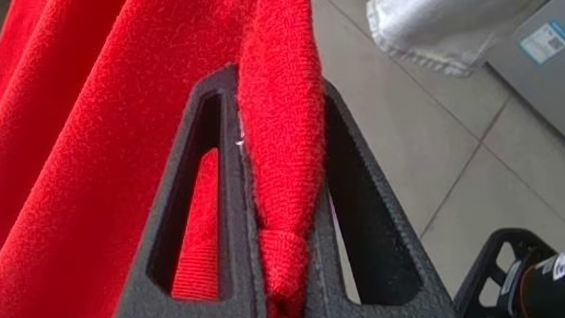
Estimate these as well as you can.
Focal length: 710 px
Prompt: Is it the case that point (x=519, y=293) lies farther from the camera than point (x=475, y=135)? Yes or no?
Response: no

Prompt: What's the camera depth reading for point (x=544, y=33)? In m, please. Use a full sentence.
Response: By my estimate, point (x=544, y=33) is 1.50 meters from the camera.

Prompt: Estimate the distance that separates point (x=519, y=293) and point (x=425, y=213). In m, please. Use a full sentence.
Response: The distance of point (x=519, y=293) from point (x=425, y=213) is about 0.74 meters.

Prompt: What's the distance from my viewpoint to point (x=546, y=82)? In m, please. Use a full sentence.
Response: The distance between the lens and point (x=546, y=82) is 1.56 meters.

Prompt: I want to know how far point (x=425, y=213) is from the camera. In m, please. Use a full sentence.
Response: Looking through the camera, point (x=425, y=213) is about 1.42 meters away.

Prompt: I'm checking: point (x=235, y=4) further than 0.06 meters from the camera? Yes or no?
Response: yes

Prompt: What's the depth to point (x=517, y=159)? In m, please. Use a full sentence.
Response: In camera coordinates, point (x=517, y=159) has a depth of 1.59 meters.

